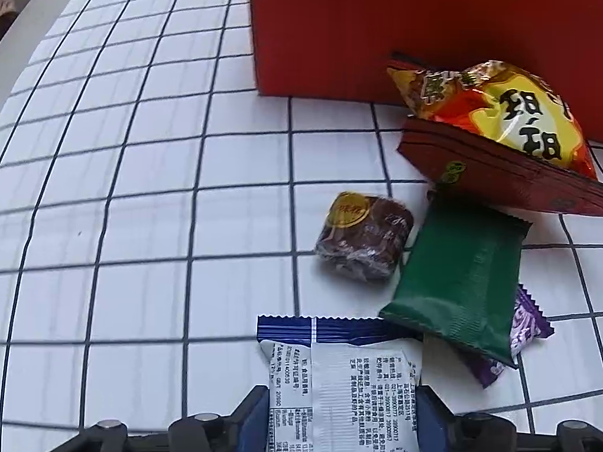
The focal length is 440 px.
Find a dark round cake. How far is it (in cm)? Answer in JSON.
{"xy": [364, 236], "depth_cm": 17.4}
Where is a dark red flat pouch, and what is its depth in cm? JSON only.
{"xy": [512, 177], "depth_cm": 17.2}
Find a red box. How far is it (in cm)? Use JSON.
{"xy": [464, 26], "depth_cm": 18.4}
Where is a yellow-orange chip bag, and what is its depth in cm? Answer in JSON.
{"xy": [500, 115], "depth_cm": 16.7}
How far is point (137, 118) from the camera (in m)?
0.229
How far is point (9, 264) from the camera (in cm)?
18.5
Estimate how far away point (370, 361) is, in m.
0.153
